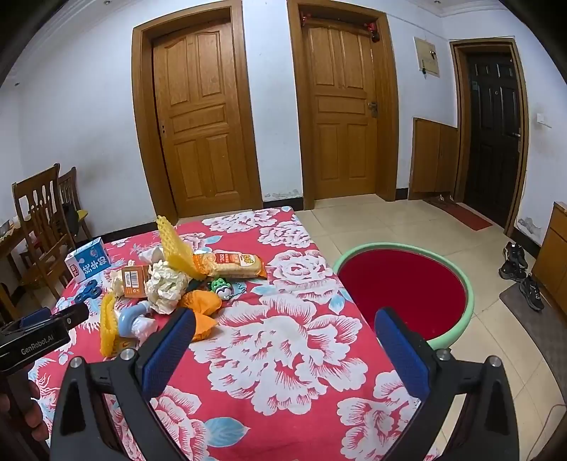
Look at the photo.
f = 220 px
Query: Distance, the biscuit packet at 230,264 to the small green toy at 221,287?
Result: 0.03 m
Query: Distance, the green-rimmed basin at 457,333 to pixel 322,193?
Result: 2.02 m
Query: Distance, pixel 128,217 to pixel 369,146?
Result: 2.49 m
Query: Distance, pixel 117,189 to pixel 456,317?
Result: 2.30 m
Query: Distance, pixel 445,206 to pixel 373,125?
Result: 1.16 m
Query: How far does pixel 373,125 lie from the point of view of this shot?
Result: 1.82 m
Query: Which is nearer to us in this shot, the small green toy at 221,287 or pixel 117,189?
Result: The small green toy at 221,287
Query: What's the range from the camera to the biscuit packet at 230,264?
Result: 0.29 m
